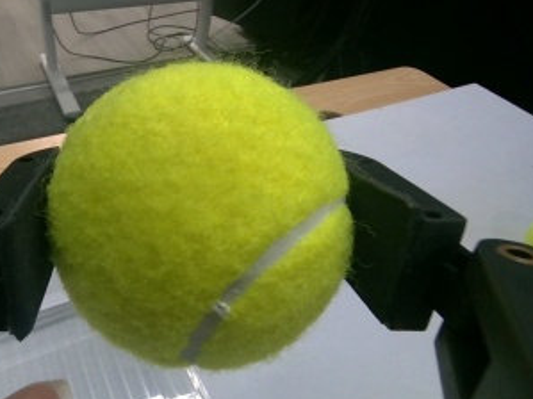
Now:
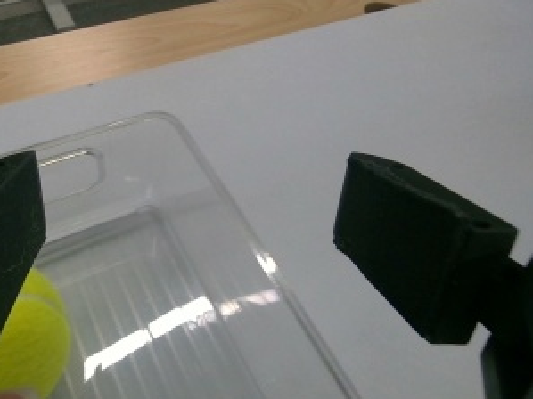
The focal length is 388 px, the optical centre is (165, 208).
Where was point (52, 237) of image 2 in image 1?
hidden
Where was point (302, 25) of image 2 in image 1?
hidden
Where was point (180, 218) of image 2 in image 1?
hidden
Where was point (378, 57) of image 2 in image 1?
hidden
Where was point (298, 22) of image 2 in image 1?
hidden
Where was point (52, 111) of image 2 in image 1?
hidden
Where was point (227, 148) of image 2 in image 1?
hidden
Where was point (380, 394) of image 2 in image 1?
out of view
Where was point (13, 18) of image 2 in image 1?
[25, 103]
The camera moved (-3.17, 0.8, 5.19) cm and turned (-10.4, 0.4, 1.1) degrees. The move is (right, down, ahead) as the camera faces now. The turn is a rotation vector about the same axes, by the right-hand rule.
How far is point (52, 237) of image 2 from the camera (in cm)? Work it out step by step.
Same point in image 1: hidden, so can't triangulate
Estimated depth ≈ 22.1 cm
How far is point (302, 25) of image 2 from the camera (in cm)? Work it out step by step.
Same point in image 1: hidden, so can't triangulate
Estimated depth ≈ 40.1 cm
